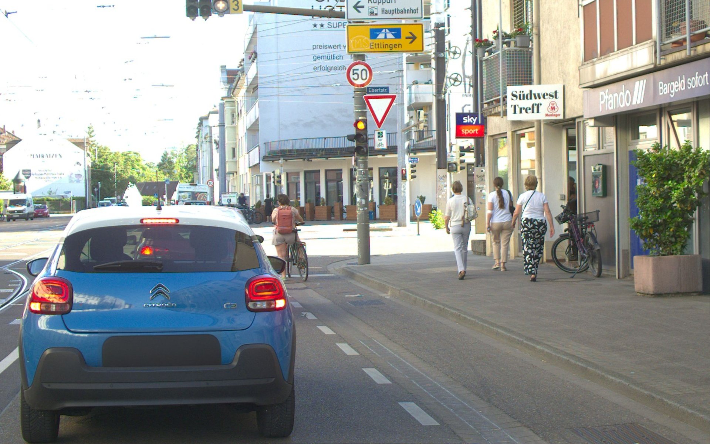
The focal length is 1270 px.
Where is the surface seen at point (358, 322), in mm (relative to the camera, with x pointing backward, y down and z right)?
(-16228, 1331, 78)

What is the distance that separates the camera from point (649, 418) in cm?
877

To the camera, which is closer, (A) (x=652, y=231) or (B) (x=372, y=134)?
(A) (x=652, y=231)

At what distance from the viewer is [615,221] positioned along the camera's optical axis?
20.4 metres

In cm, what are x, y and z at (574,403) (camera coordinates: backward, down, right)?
(-937, 136, 164)

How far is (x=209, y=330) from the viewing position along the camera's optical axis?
293 inches

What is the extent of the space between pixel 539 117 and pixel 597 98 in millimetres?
2889

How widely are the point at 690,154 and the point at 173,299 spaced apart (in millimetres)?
9962

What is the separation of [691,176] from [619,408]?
292 inches

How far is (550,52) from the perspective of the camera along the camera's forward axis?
23.4 m

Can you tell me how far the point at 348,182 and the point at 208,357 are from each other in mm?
68702

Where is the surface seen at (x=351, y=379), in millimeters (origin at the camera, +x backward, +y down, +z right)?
(-10950, 1392, -14)

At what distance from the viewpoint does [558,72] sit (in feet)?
75.6

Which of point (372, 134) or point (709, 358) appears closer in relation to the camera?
point (709, 358)

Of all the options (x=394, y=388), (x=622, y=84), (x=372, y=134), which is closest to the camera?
(x=394, y=388)

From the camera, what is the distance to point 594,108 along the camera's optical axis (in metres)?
21.2

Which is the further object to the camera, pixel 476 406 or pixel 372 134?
pixel 372 134

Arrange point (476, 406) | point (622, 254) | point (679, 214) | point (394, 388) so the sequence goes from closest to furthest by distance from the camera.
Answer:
point (476, 406)
point (394, 388)
point (679, 214)
point (622, 254)

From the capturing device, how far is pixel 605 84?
1857cm

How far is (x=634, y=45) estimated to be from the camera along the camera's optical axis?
1749cm

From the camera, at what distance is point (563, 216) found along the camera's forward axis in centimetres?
1955

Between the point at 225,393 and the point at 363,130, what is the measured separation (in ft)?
235

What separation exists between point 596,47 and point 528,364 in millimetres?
8661
